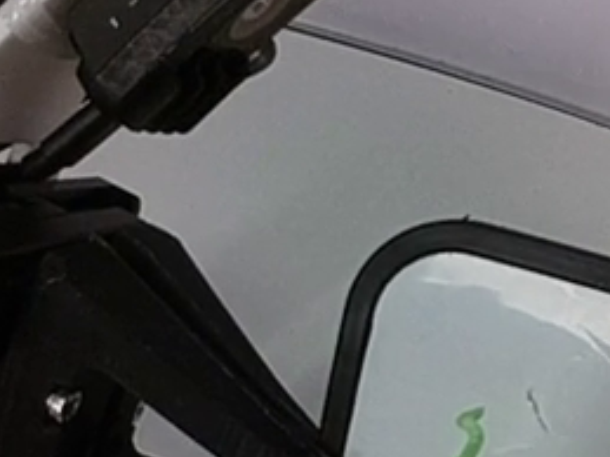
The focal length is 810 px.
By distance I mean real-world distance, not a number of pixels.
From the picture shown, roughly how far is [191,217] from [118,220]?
12.63 inches

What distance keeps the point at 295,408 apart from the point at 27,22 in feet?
0.294

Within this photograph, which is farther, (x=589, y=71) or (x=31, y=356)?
(x=589, y=71)

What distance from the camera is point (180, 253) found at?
6.85 inches

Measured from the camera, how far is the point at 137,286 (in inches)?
5.74

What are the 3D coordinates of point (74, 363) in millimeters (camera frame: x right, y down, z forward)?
(-41, 23, 138)

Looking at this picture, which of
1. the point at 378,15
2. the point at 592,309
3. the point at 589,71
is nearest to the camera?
the point at 592,309

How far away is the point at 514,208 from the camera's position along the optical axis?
1.547 ft

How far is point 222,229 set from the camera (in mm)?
481

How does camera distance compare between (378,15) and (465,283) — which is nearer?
(465,283)

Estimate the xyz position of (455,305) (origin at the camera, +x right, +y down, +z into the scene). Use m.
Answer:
(0.027, 0.014, 0.146)

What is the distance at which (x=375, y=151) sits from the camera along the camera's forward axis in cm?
53.3

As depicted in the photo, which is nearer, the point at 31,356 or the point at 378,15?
the point at 31,356

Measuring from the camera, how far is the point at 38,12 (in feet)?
0.453

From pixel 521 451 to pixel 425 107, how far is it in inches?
18.05

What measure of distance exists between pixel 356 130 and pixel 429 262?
418mm

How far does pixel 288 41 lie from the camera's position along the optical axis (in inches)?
27.15

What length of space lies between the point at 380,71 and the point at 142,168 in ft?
0.670

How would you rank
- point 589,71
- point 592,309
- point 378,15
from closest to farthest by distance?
point 592,309
point 589,71
point 378,15

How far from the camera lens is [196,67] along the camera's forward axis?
14.7cm

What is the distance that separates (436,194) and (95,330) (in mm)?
372

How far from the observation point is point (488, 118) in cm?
55.8

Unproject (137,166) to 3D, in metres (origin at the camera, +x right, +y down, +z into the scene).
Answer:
(-0.114, -0.043, 0.546)
